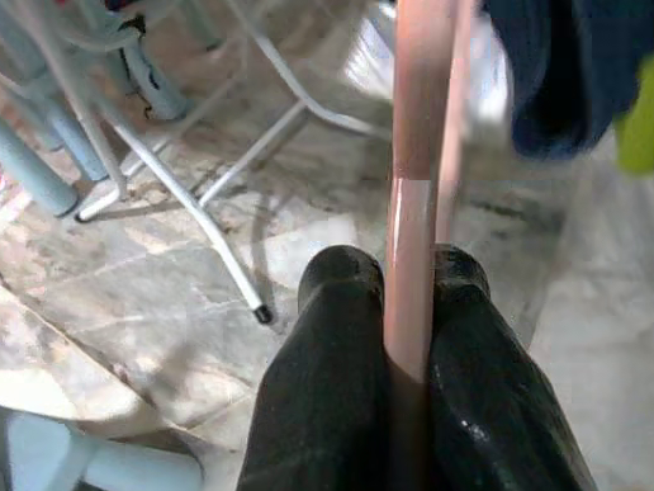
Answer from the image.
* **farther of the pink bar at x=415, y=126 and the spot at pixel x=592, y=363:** The spot at pixel x=592, y=363
